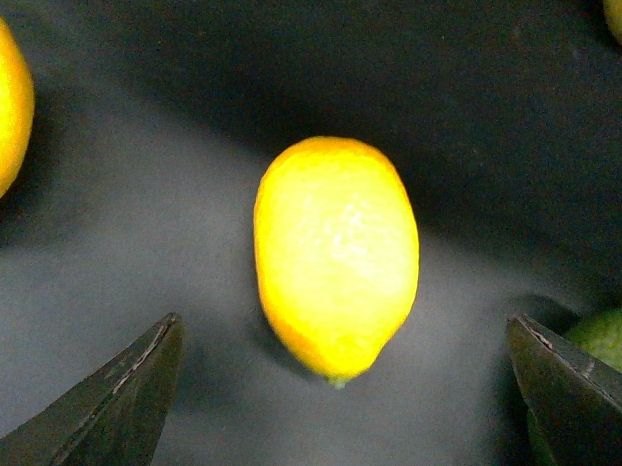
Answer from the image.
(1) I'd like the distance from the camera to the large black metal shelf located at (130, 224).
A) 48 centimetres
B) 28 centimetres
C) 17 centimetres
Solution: C
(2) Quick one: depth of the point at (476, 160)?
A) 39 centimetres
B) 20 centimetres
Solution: B
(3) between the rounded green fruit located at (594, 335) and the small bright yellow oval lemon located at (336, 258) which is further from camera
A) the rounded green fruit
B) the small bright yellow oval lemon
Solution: A
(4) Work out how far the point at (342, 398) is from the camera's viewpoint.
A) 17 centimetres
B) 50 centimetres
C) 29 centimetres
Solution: A
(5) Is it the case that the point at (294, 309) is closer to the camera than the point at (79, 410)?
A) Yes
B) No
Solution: B
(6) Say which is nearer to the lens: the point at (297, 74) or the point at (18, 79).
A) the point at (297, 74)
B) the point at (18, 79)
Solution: B
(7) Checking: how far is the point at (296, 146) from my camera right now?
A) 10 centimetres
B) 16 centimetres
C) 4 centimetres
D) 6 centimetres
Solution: B
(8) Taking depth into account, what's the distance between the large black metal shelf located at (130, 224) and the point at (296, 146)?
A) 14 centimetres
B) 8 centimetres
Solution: B
